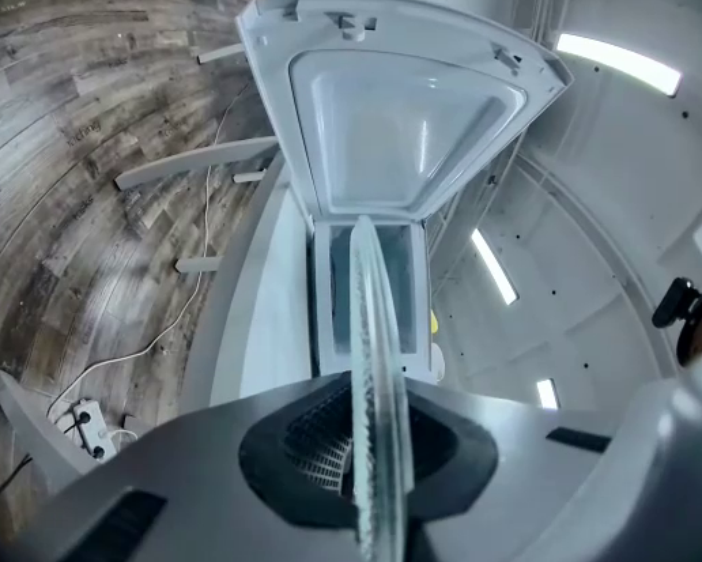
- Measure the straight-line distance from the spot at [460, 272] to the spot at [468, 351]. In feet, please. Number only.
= 5.5
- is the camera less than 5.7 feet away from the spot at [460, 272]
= no
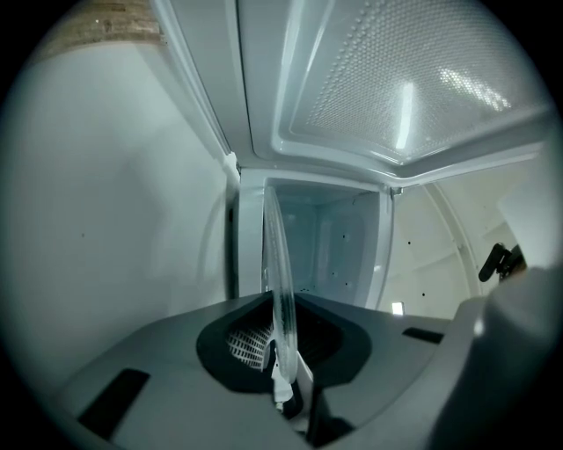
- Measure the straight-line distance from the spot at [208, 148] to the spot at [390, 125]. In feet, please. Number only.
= 0.5
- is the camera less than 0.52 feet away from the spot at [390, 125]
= yes
